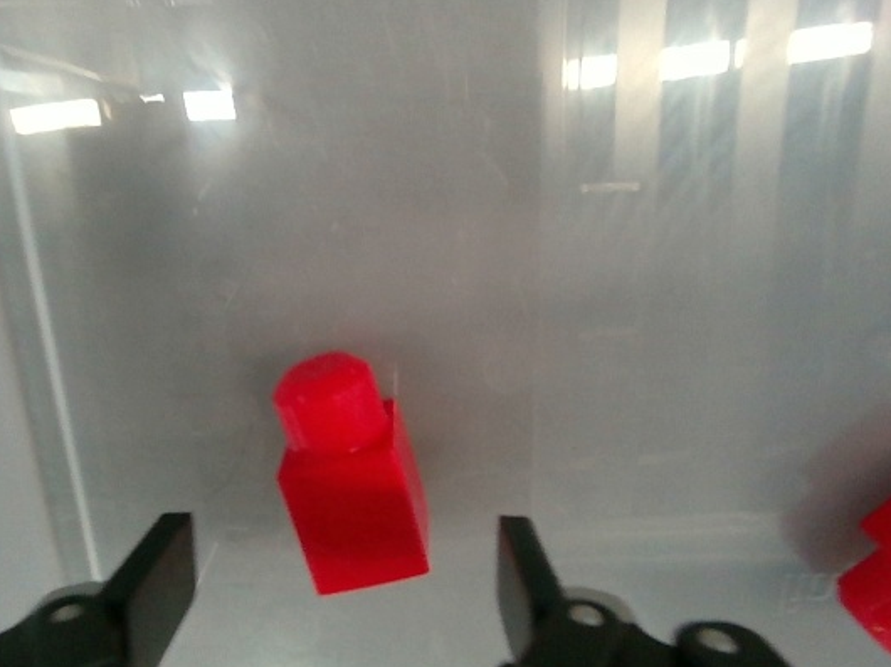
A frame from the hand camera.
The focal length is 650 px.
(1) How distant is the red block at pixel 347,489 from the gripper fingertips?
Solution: 0.9 inches away.
